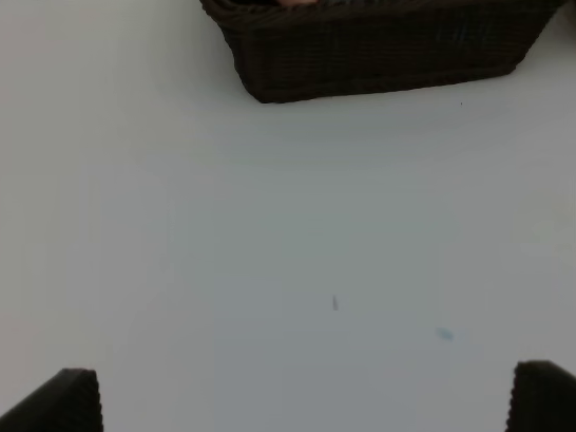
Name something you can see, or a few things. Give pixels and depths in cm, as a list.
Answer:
- dark basket [387, 53]: 43.5 cm

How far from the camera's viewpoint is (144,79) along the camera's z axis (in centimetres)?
52.7

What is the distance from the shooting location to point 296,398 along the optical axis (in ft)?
1.166

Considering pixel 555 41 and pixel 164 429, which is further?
pixel 555 41

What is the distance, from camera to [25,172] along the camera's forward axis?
461 millimetres

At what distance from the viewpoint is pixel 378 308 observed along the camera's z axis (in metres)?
0.390

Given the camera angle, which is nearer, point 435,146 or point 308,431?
point 308,431

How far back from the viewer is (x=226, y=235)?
0.426 metres

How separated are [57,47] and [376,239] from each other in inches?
12.81

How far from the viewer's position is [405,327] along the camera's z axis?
38.3 centimetres

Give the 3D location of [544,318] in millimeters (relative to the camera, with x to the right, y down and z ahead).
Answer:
(154, 61, 386)

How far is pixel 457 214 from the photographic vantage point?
43.6 cm

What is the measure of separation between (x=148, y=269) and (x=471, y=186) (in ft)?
0.750

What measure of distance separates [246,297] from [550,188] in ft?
0.742

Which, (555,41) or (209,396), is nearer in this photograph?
(209,396)

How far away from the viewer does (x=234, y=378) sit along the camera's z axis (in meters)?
0.362

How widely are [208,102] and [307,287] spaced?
188mm

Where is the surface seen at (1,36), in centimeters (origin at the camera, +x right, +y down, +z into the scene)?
(-24.6, -15.4, 55.9)
